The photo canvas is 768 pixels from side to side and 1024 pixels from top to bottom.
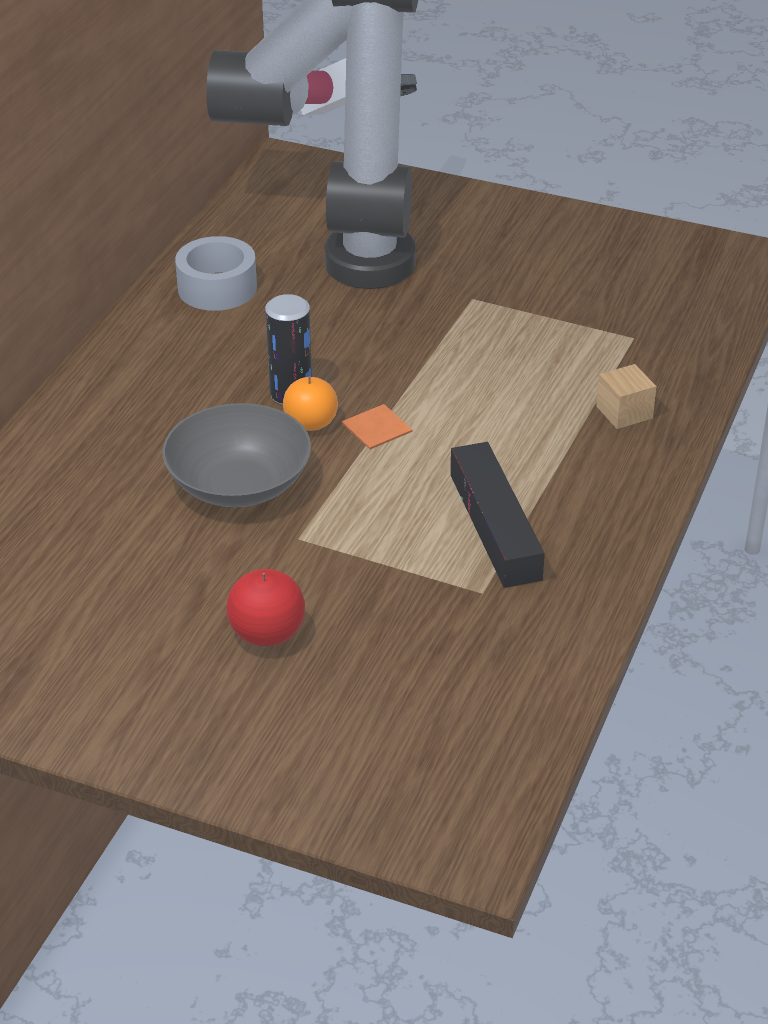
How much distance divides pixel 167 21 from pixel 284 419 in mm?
590

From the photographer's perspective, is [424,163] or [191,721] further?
[424,163]

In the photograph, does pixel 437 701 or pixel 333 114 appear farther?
pixel 333 114

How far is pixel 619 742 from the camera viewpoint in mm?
3074

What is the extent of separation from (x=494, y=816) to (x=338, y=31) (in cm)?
108.2

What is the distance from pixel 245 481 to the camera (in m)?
2.196

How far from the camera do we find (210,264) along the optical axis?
2530 mm

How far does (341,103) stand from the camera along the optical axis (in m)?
2.603

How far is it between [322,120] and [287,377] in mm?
2510

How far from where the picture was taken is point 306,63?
2426 millimetres

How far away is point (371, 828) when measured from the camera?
1.803 m

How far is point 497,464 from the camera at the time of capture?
2.156m

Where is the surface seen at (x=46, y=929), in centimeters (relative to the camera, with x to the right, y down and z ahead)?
(-49.8, 61.6, 277.2)

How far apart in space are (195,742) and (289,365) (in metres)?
0.563

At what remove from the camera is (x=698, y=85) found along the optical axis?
188.47 inches

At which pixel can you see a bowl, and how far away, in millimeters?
[237, 453], 2232 millimeters

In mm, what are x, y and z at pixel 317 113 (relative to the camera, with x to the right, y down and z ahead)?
(-93, -559, 2637)

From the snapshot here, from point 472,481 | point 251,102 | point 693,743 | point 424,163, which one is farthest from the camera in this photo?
point 424,163
